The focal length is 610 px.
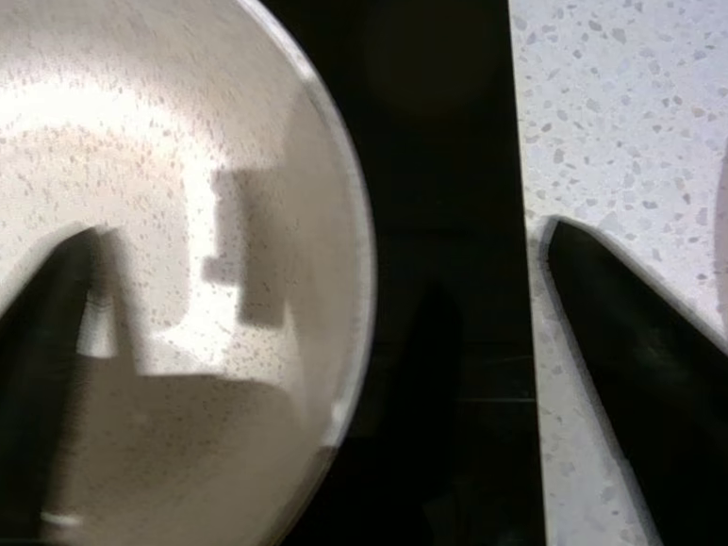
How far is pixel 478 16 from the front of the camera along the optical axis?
0.183 m

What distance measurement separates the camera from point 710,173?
19.2 centimetres

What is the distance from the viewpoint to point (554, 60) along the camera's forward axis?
0.621ft

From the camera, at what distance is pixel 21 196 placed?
0.494 ft

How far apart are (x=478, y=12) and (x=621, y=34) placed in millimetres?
46

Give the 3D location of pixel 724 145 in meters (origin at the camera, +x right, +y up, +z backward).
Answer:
(0.104, 0.037, -0.196)

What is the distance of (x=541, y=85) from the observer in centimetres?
18.6

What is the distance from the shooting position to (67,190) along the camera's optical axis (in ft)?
0.504

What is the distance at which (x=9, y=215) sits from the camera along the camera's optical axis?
15.0 cm

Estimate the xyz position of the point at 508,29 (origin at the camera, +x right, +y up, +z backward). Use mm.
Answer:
(40, 70, -184)

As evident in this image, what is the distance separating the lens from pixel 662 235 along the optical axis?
0.602 feet

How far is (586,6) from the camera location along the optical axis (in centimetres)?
19.7

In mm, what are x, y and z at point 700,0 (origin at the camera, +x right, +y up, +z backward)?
(102, 84, -207)
